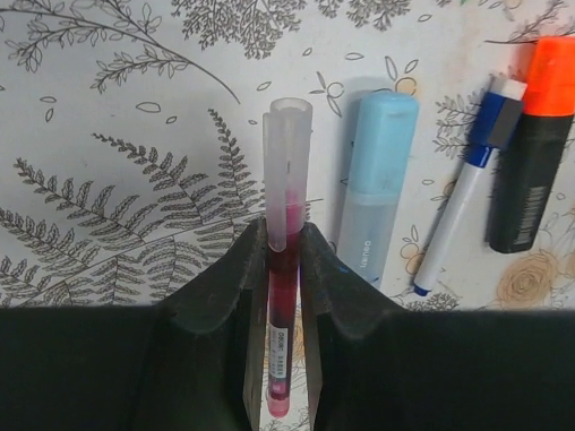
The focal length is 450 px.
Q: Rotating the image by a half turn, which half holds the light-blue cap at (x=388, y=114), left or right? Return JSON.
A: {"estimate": "left"}
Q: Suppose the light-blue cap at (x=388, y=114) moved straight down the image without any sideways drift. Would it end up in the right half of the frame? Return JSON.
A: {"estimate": "yes"}
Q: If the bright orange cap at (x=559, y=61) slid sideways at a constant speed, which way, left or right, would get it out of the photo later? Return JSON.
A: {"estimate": "left"}
